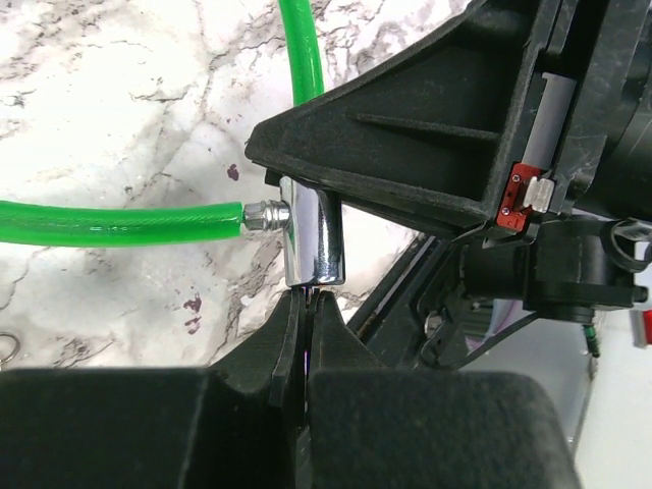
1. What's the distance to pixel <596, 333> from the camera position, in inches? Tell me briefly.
The z-distance from the camera to pixel <596, 333> is 32.4 in.
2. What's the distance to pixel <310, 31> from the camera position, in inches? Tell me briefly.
The z-distance from the camera to pixel <310, 31> is 5.9 in.
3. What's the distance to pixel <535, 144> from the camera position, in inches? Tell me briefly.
The z-distance from the camera to pixel <535, 144> is 4.5 in.
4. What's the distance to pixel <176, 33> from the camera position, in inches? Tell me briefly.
The z-distance from the camera to pixel <176, 33> is 8.3 in.
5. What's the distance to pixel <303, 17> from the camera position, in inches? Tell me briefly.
The z-distance from the camera to pixel <303, 17> is 5.9 in.
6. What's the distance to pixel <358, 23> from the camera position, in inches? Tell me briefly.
The z-distance from the camera to pixel <358, 23> is 12.4 in.
